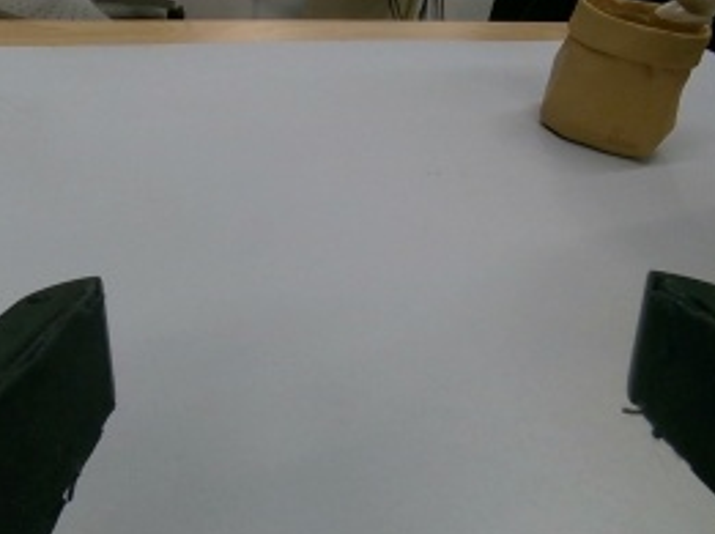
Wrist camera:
How far does the tan cup at (x=631, y=53) lie from the point of view of this shot? Measure in mm. Leave out the unit. 333
I'm about to grab the tan cup at (x=631, y=53). How wide is it? Measure in mm. Leave out the unit. 72
